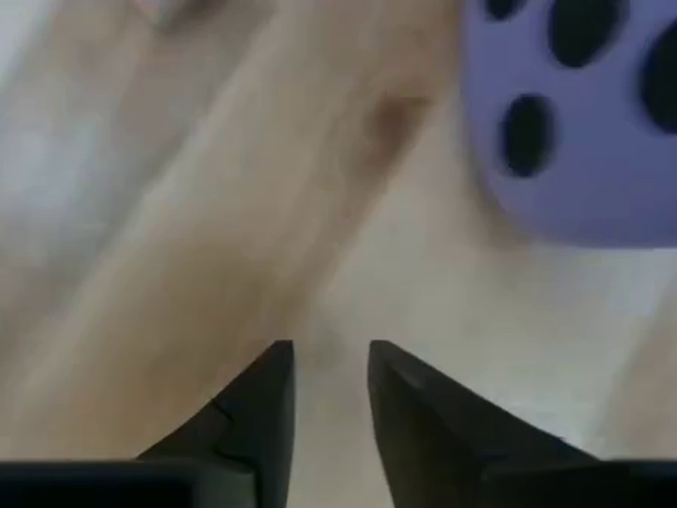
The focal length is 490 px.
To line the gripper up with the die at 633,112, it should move 48mm to the right and 53mm up.
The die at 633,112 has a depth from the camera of 83mm.
